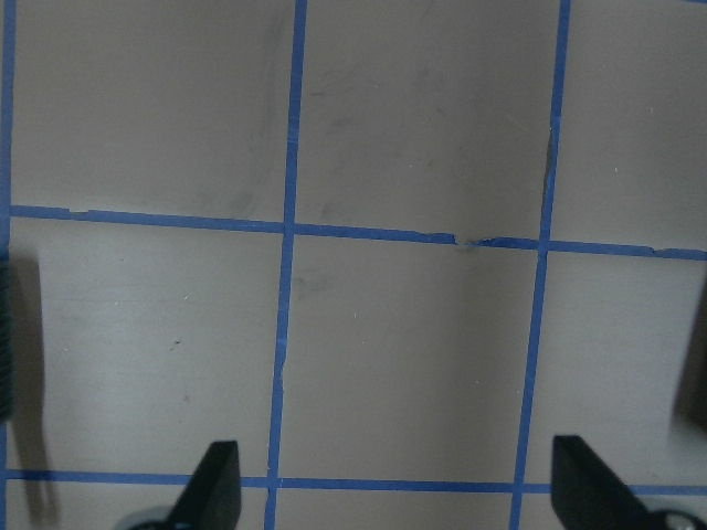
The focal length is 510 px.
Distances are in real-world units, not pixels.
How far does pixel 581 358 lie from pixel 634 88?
0.840 feet

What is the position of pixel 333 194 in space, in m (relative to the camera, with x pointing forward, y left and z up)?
(0.459, 0.020, 0.064)

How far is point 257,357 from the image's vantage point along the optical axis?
0.468m

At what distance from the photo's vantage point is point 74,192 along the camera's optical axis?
0.442 m

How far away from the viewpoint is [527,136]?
1.533 feet

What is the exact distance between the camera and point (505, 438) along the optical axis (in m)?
0.494

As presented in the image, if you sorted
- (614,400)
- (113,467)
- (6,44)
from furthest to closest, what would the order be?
1. (614,400)
2. (113,467)
3. (6,44)

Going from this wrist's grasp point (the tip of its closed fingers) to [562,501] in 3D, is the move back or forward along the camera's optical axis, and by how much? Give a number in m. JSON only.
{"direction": "back", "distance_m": 0.023}

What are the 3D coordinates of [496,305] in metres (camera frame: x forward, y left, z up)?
(0.481, -0.133, -0.036)

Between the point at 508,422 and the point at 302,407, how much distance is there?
19.8 cm

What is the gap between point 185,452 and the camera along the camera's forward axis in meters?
0.471

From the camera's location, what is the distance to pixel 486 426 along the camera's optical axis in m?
0.491

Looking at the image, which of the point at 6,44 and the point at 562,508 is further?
the point at 6,44

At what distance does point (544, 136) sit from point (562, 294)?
14.8 cm

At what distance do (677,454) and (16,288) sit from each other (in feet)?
2.114

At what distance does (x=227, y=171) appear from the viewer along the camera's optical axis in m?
0.451

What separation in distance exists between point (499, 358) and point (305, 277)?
0.199 m

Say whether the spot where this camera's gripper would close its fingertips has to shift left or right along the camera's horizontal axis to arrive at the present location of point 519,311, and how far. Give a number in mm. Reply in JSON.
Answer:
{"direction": "right", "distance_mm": 143}

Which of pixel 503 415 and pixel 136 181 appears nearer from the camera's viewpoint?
pixel 136 181

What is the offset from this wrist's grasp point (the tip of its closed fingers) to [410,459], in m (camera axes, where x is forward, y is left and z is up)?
(0.328, -0.041, -0.127)

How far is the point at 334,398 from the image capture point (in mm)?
477

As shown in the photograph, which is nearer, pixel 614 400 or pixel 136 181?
pixel 136 181

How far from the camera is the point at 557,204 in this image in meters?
0.476

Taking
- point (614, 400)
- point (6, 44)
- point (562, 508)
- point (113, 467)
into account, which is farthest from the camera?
point (614, 400)

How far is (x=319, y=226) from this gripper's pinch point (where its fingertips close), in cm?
31.8

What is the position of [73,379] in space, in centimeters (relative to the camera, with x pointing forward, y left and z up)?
(45.7, 25.2, -10.1)

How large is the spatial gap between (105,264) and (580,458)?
0.426 metres
